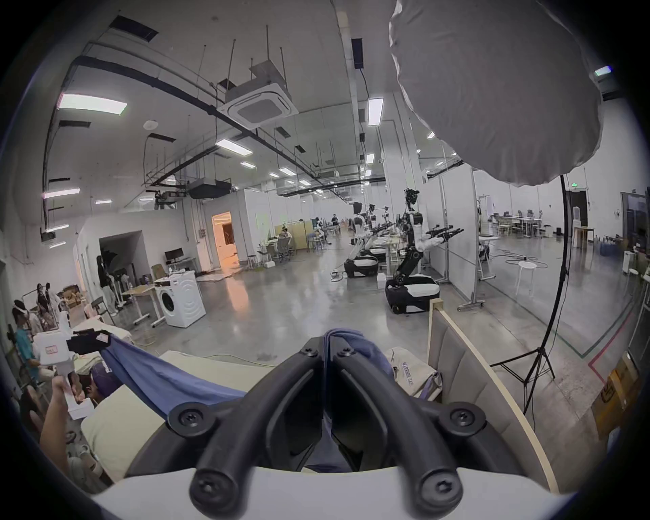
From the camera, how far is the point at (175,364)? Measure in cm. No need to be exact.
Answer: It's 103 centimeters away.
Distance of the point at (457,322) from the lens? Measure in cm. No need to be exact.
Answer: About 181 centimeters from the camera.
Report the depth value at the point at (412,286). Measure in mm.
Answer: I'd estimate 2246 millimeters.
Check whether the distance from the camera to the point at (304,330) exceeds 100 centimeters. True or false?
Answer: true
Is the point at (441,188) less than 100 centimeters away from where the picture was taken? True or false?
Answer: false
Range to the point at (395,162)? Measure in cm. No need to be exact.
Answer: Close to 509 centimeters.
